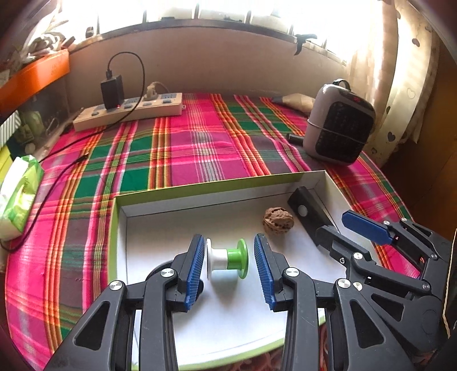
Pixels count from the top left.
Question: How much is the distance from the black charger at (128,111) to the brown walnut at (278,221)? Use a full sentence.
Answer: The actual distance between the black charger at (128,111) and the brown walnut at (278,221) is close to 325 mm.

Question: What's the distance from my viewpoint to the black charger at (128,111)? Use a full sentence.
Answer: From the lens, the black charger at (128,111) is about 275 mm away.

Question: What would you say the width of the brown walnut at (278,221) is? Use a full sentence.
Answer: The span of the brown walnut at (278,221) from edge to edge is 30 mm.

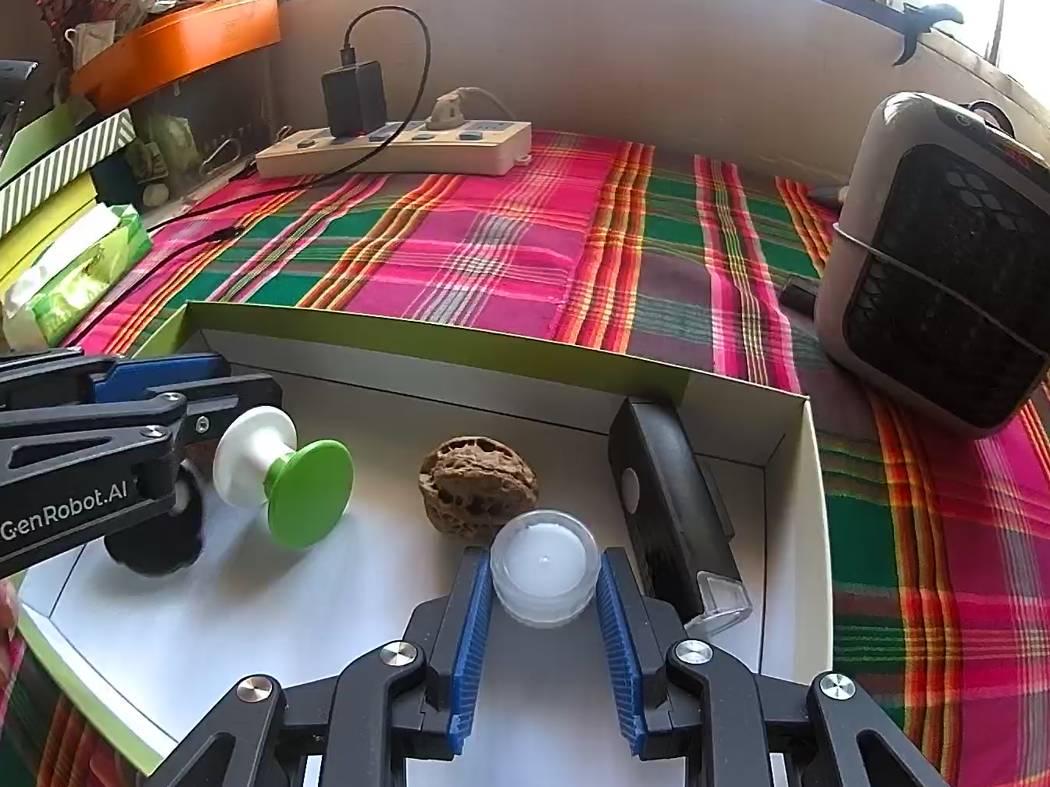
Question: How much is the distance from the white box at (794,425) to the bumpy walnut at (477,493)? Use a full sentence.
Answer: The actual distance between the white box at (794,425) and the bumpy walnut at (477,493) is close to 93 mm.

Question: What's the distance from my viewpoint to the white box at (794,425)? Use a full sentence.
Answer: From the lens, the white box at (794,425) is about 129 mm away.

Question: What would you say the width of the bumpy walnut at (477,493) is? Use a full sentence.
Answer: The span of the bumpy walnut at (477,493) from edge to edge is 29 mm.

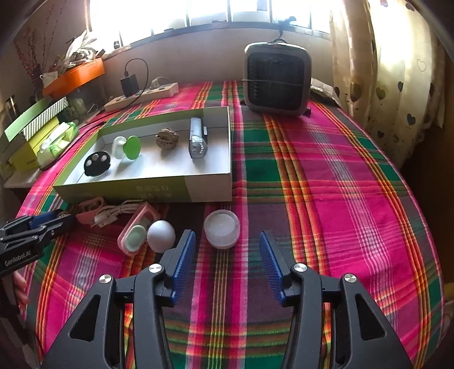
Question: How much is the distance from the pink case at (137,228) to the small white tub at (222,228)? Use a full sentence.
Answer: The actual distance between the pink case at (137,228) and the small white tub at (222,228) is close to 66 mm.

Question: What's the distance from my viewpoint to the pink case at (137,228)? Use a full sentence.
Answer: From the lens, the pink case at (137,228) is about 121 mm away.

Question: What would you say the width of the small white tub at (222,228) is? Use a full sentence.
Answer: The span of the small white tub at (222,228) from edge to edge is 27 mm.

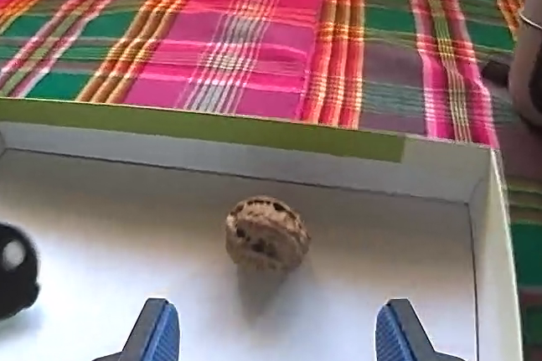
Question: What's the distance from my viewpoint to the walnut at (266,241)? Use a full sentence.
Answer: From the lens, the walnut at (266,241) is about 182 mm away.

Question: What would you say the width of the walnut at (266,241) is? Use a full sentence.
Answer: The span of the walnut at (266,241) from edge to edge is 31 mm.

